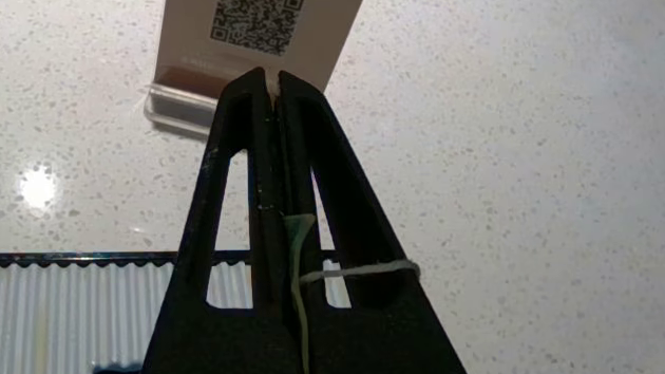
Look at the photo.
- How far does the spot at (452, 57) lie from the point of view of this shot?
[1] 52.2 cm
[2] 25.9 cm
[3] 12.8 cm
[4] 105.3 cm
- [1]
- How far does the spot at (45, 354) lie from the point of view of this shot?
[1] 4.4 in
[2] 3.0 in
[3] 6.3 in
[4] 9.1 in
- [3]
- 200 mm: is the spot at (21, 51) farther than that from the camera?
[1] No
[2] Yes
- [2]
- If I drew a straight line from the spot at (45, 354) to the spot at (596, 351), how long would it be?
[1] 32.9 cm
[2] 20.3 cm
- [1]
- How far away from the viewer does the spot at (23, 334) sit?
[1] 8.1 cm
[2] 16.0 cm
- [2]
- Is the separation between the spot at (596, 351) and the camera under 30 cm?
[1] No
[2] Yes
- [1]
